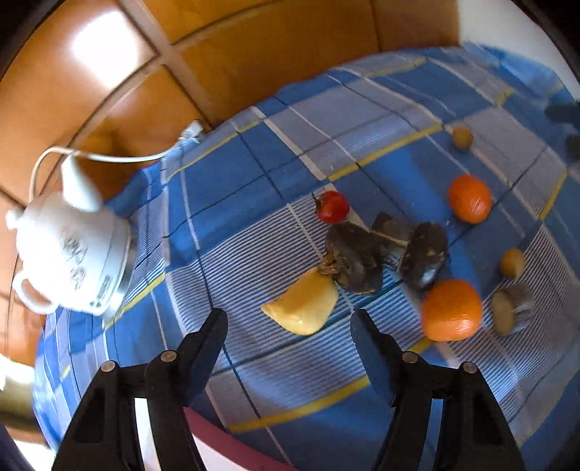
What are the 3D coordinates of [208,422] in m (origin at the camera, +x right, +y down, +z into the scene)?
(-0.064, 0.135, 0.131)

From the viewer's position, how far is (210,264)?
0.619 feet

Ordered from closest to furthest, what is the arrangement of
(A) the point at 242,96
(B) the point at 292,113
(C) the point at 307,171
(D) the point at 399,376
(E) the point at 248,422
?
(D) the point at 399,376, (E) the point at 248,422, (C) the point at 307,171, (B) the point at 292,113, (A) the point at 242,96

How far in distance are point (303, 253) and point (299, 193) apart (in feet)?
0.192

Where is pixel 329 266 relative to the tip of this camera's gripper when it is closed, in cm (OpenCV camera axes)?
(2.5, -2.6, 0.2)

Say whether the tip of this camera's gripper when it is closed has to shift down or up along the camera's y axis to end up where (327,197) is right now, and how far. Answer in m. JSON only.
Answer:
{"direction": "up", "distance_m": 0.076}

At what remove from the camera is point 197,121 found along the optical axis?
0.284 meters

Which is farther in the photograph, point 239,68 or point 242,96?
point 242,96

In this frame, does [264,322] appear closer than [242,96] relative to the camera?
Yes

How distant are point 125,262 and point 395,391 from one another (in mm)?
293

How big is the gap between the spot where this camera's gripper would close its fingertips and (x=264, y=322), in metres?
0.034

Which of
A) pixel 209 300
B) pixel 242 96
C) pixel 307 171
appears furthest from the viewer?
pixel 242 96

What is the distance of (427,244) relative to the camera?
109 mm

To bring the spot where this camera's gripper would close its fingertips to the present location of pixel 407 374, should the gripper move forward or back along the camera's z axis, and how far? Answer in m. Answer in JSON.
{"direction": "back", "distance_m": 0.069}

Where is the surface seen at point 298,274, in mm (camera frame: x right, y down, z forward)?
(7, 16, 163)

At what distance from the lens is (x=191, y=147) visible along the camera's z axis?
11.69 inches

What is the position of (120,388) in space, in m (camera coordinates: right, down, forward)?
(-0.055, 0.044, 0.047)

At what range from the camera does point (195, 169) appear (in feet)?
0.858

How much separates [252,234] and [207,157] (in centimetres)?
15.6

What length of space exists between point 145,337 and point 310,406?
0.177 m

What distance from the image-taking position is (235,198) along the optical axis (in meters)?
0.214

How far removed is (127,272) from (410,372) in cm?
29.5

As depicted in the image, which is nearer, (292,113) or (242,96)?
(292,113)

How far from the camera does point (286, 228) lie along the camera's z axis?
18.3 centimetres

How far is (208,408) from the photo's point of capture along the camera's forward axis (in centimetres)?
13.8

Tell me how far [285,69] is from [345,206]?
0.303m

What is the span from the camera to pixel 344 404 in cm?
11.5
